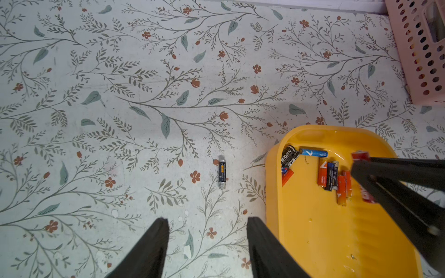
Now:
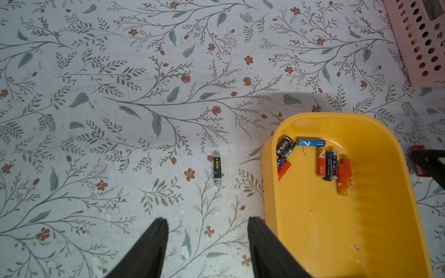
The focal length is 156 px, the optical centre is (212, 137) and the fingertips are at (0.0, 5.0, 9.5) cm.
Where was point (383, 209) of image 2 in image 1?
[380, 222]
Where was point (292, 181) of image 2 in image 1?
[293, 189]
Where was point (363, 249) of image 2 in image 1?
[359, 259]
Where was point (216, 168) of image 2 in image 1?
[221, 172]
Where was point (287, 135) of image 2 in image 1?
[291, 144]
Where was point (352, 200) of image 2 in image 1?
[350, 210]
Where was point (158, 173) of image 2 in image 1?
[164, 173]
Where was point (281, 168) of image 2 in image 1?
[284, 175]
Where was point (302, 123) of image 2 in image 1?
[306, 134]
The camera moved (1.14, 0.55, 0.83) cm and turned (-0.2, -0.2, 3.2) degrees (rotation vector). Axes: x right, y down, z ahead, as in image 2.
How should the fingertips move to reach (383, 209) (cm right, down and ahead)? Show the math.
Same point in image 1: (380, 222)
Lens distortion: small
Corrected for the turn = (380, 222) rotated by (0.2, 0.2, -3.2) degrees = (385, 212)
Parallax in y = 212 - 209 = 3 px, too small to triangulate
Depth ≈ 19.3 cm
Right of the camera ≈ 21.3 cm
Down from the camera ≈ 8.4 cm
Offset = (right, down, depth) - fingertips = (21.3, 8.4, 19.3) - (0.0, 5.0, 9.5) = (21.3, 3.4, 9.8) cm
Between the fingers? no
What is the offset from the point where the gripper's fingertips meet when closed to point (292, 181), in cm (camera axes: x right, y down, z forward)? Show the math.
Same point in image 1: (293, 189)
Lens distortion: small
Corrected for the turn = (293, 189) rotated by (0.2, 0.2, -3.2) degrees = (296, 184)
Parallax in x = 296 - 292 = 4 px, too small to triangulate
Depth ≈ 23.3 cm
Right of the camera ≈ 12.0 cm
Down from the camera ≈ 6.2 cm
Offset = (right, down, depth) - fingertips = (12.0, 6.2, 23.3) - (0.0, 5.0, 9.5) = (12.0, 1.2, 13.8) cm
Between the fingers? no
